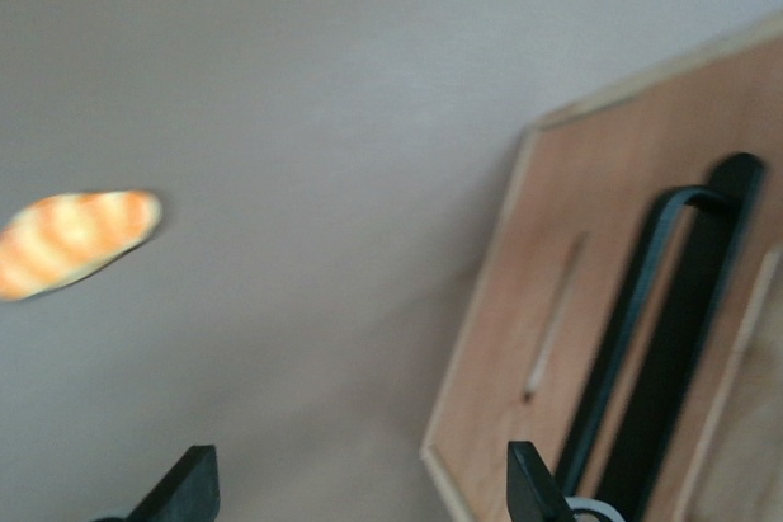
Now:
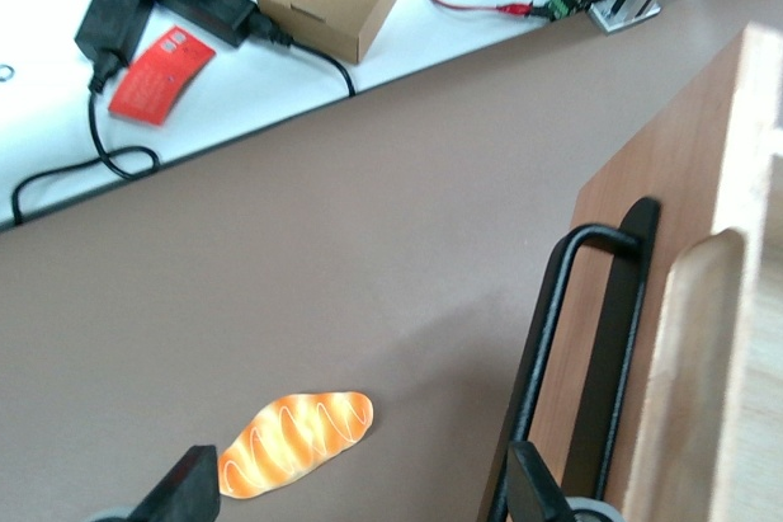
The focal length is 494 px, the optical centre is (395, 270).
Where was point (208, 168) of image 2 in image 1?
out of view
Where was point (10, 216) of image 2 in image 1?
out of view
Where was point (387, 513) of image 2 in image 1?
[181, 308]
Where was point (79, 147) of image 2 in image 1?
out of view
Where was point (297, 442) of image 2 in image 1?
[64, 244]
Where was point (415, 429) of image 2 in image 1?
[207, 229]
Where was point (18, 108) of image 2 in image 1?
out of view
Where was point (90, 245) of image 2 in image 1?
out of view
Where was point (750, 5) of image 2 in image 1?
out of view
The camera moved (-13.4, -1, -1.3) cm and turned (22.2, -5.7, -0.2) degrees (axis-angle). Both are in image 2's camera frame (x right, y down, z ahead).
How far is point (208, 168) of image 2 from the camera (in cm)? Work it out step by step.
Match in image 1: out of view, so can't triangulate
Depth by eye ≈ 48.1 cm
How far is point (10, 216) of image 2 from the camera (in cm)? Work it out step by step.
Match in image 1: out of view, so can't triangulate
Depth by eye ≈ 45.5 cm
